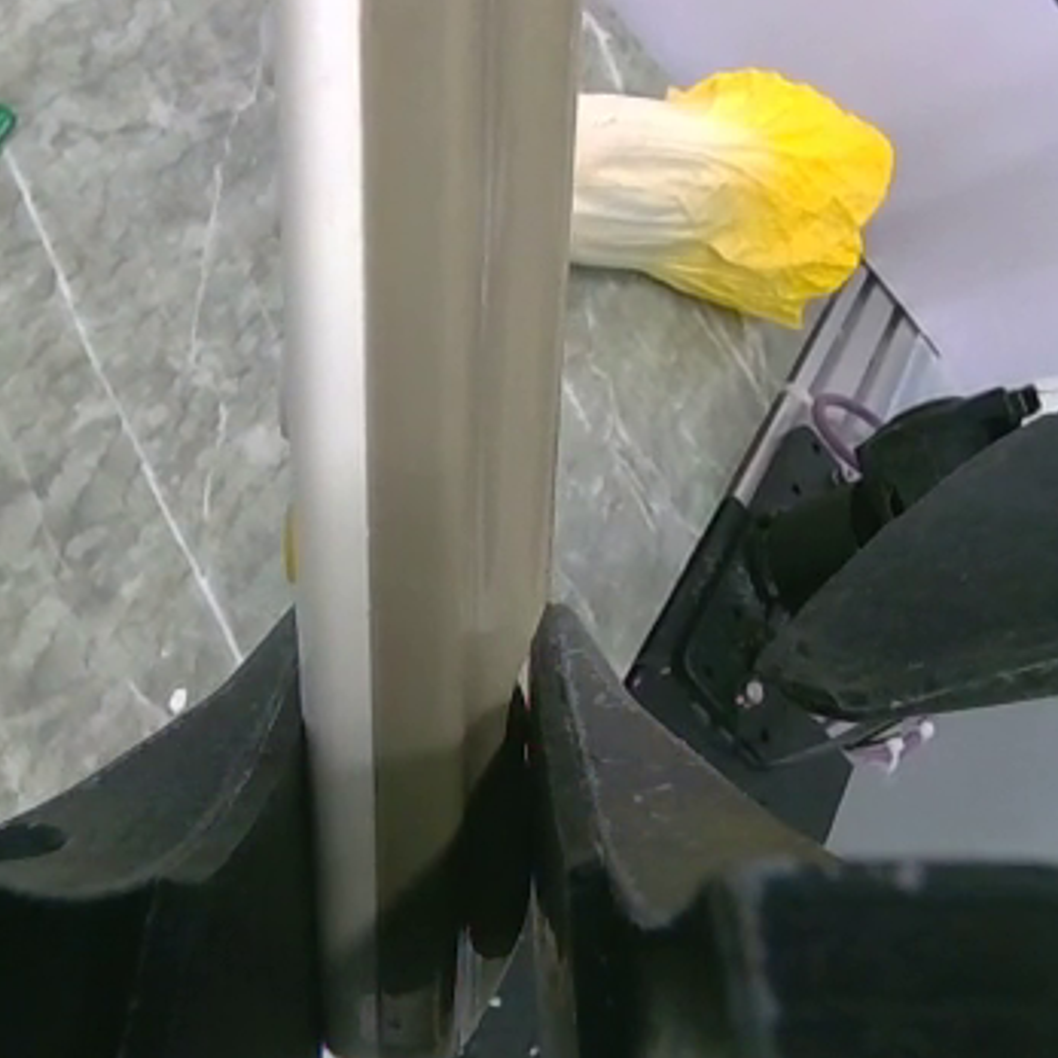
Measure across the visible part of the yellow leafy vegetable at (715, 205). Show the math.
Physical span ≈ 11.5 cm
Opposite edges: (690, 292), (755, 70)
Span in pixels = √((755 − 690)² + (292 − 70)²) = 231 px
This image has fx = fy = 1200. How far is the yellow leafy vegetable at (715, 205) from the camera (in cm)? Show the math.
Distance = focal length × physical span ÷ span in pixels = 1200 × 11.5 ÷ 231 = 59.7 cm
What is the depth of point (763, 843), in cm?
7.8
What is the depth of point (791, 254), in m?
0.587
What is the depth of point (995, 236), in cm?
74.1
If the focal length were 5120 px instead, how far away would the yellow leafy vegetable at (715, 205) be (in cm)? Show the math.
Distance = focal length × physical span ÷ span in pixels = 5120 × 11.5 ÷ 231 = 254.9 cm
